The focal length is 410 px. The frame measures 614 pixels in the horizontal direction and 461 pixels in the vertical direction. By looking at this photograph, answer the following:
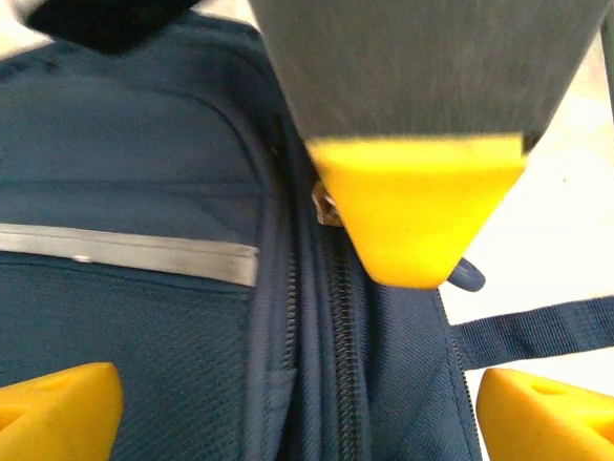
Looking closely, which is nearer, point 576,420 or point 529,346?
point 576,420

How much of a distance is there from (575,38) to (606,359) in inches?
8.47

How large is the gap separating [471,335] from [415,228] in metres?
0.16

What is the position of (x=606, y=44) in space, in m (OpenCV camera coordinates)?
(0.205, -0.127, 0.288)

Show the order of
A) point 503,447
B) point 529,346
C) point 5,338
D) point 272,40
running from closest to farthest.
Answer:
point 272,40 → point 503,447 → point 5,338 → point 529,346

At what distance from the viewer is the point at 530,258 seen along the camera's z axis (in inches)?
9.10

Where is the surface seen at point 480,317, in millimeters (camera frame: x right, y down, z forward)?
(92, 46, 220)

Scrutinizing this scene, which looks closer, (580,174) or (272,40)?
(272,40)

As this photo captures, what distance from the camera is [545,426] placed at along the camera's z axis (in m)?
0.07

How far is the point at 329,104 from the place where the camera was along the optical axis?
0.211 feet

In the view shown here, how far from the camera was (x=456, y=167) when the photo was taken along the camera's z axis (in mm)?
65

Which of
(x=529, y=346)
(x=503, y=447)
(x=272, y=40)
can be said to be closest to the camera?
(x=272, y=40)

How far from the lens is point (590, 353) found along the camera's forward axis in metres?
0.21

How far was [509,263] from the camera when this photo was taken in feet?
0.76

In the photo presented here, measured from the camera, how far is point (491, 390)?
8.9cm

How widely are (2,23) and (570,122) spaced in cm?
44.2

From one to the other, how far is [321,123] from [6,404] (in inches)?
2.88

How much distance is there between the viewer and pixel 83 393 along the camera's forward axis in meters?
0.08

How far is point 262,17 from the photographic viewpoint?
2.19 inches

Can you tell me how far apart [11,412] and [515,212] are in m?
0.25

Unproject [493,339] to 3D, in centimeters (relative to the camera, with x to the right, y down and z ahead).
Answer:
(9.7, 5.7, 21.5)

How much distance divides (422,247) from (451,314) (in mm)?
154

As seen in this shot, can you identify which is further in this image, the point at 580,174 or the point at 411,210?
the point at 580,174
